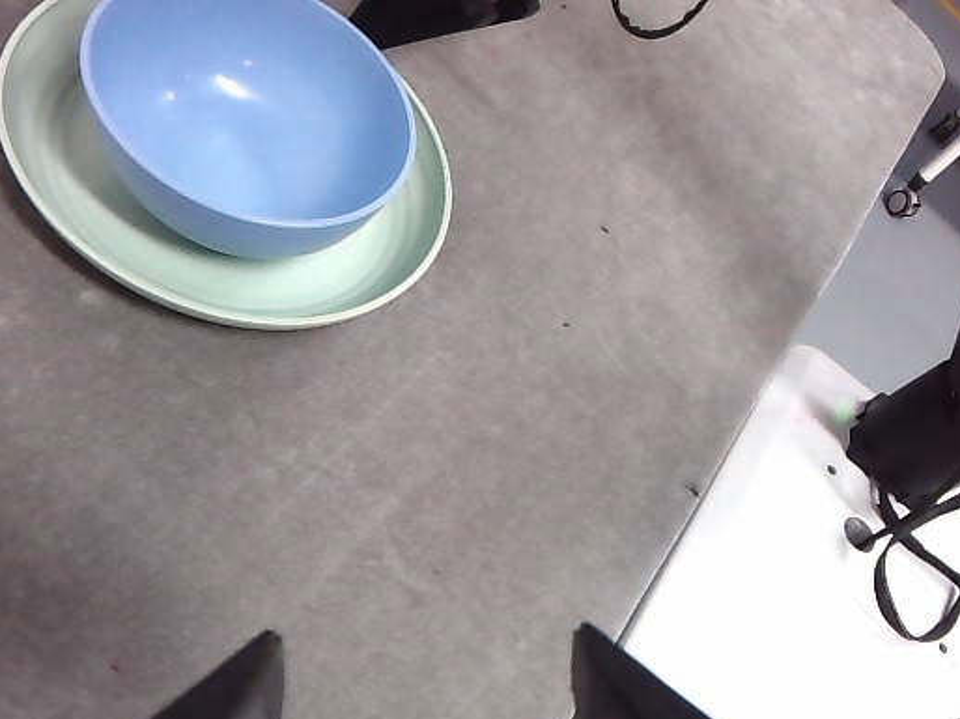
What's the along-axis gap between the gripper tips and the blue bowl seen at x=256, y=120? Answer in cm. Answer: 34.0 cm.
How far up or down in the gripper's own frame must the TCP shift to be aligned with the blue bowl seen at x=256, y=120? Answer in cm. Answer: Up 7.6 cm.
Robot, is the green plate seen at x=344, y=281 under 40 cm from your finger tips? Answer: Yes.
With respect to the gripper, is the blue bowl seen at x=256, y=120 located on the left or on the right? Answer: Left.
